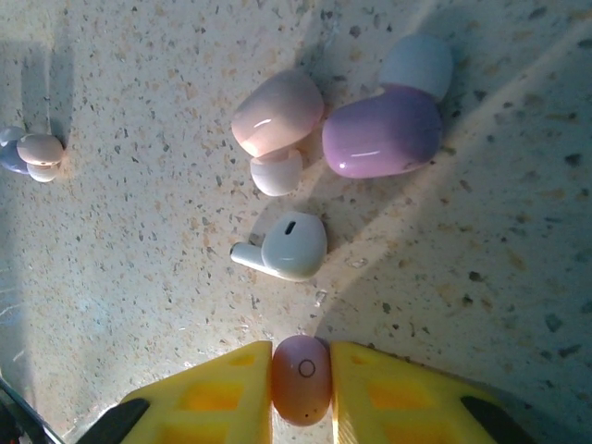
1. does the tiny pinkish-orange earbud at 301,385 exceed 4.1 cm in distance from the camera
yes
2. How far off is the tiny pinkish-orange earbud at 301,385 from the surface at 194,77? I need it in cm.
8.7 cm
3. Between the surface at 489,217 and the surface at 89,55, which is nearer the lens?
the surface at 489,217
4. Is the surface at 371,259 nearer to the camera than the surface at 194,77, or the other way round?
the surface at 371,259
